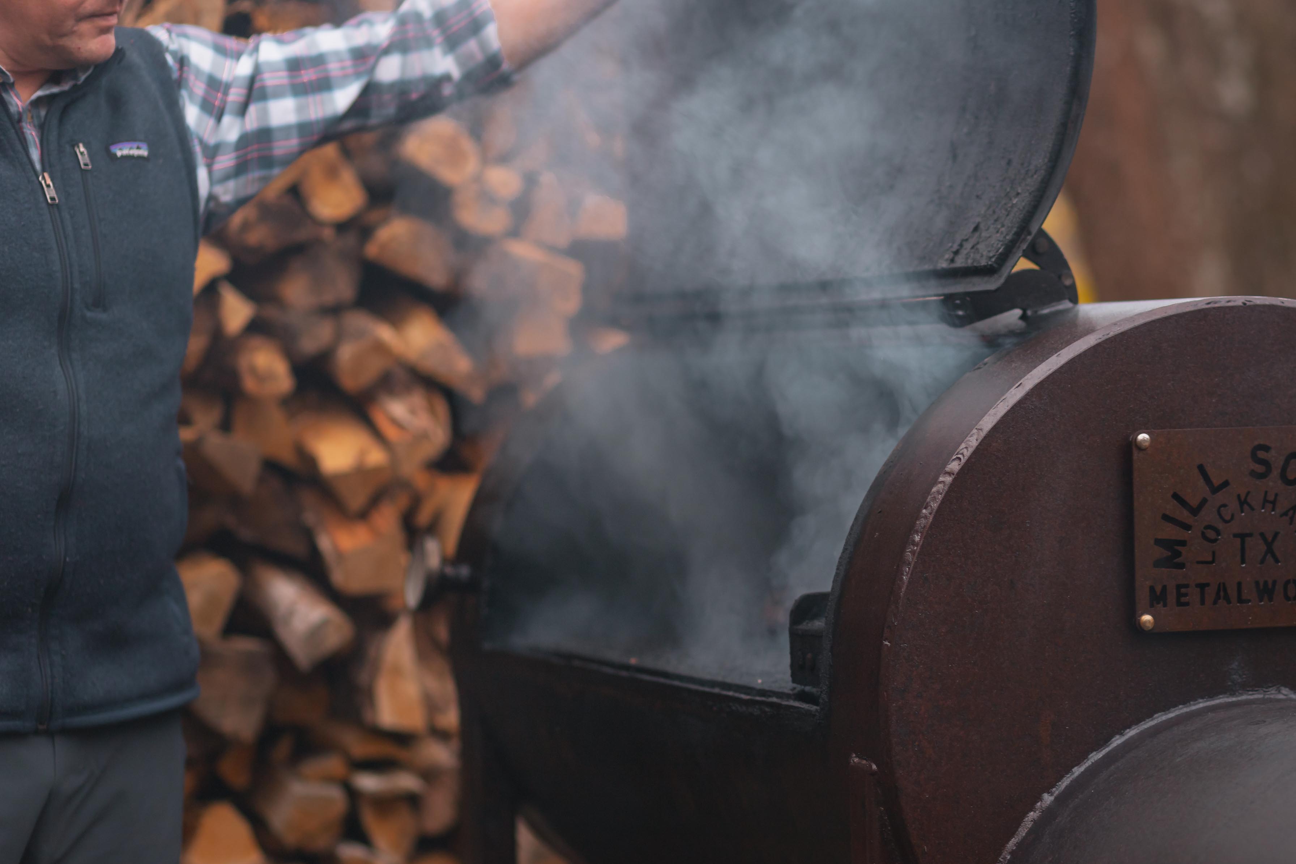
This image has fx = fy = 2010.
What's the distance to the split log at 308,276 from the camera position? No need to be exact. Maybe 8 feet.
